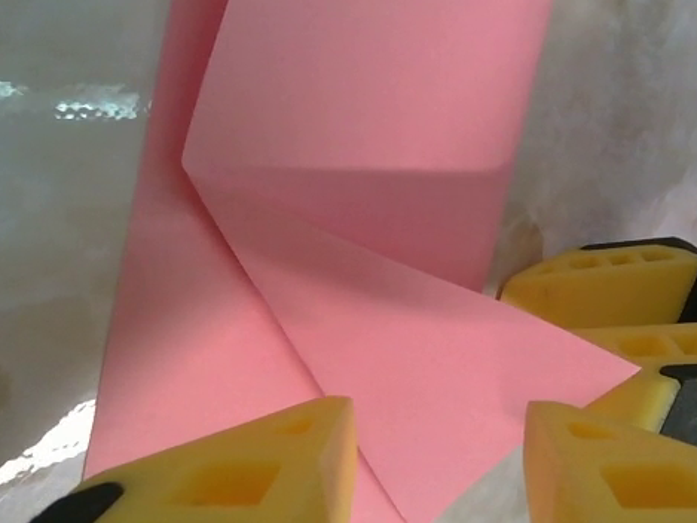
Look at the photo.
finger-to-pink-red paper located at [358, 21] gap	3.1 in
